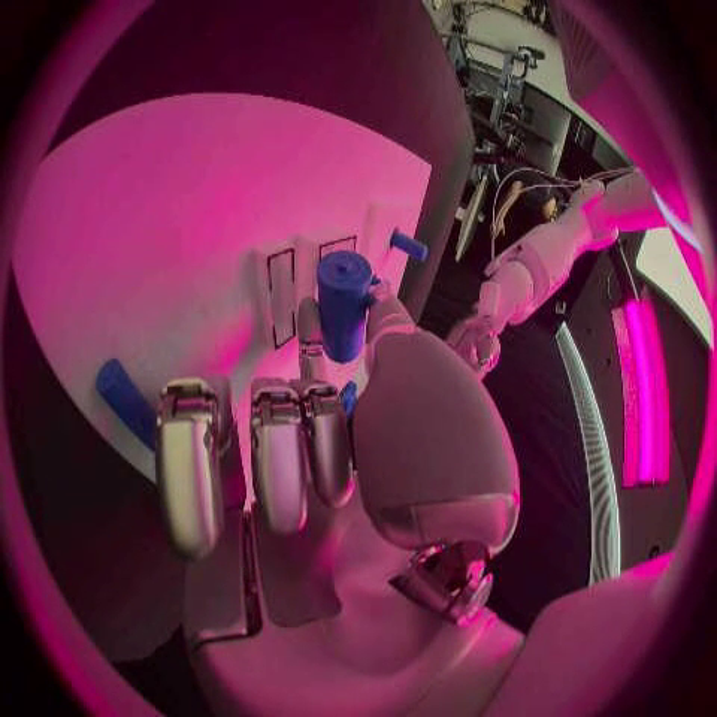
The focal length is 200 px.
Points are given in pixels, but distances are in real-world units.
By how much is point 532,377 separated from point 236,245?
197.0cm

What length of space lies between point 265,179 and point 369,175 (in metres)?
0.100

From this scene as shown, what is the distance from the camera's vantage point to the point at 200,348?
0.094 metres

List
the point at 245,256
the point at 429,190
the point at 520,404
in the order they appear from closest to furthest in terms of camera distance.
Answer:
the point at 245,256, the point at 429,190, the point at 520,404

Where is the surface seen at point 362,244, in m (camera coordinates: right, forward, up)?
(0.008, 0.182, 0.087)

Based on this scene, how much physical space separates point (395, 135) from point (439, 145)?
0.523ft

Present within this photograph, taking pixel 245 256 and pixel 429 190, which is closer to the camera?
pixel 245 256

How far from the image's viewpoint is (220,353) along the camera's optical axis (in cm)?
10.7

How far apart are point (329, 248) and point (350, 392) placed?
9.15 inches

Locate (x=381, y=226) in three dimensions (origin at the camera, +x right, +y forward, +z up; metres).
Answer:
(0.028, 0.191, 0.108)

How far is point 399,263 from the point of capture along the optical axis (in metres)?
0.288

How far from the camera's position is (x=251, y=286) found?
0.353ft

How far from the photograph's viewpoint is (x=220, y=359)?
4.27 inches

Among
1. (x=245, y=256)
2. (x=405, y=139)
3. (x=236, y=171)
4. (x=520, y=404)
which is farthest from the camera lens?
(x=520, y=404)

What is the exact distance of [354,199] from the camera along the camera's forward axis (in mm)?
146

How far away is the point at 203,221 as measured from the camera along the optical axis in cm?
6.9

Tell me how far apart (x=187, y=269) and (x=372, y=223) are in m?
0.156

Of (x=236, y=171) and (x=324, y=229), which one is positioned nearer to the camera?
(x=236, y=171)

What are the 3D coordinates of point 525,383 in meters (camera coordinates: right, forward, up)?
(1.337, 1.236, -0.169)

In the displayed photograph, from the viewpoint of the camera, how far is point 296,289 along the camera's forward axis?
123mm

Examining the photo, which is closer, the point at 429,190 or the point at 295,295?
the point at 295,295

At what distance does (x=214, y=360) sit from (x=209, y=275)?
0.043m

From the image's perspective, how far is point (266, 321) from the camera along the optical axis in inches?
5.10
